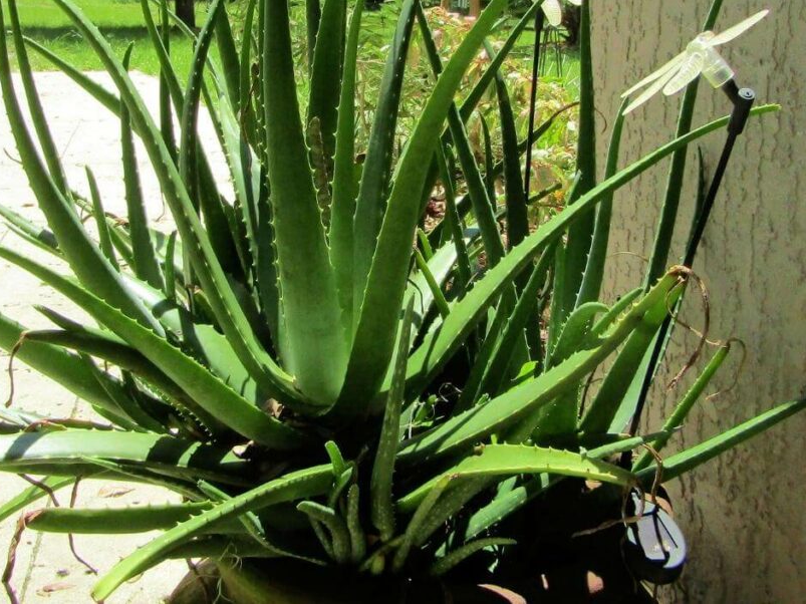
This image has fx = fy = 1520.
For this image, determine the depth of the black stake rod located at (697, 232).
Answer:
50.3 inches
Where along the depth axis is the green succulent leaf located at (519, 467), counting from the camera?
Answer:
43.2 inches
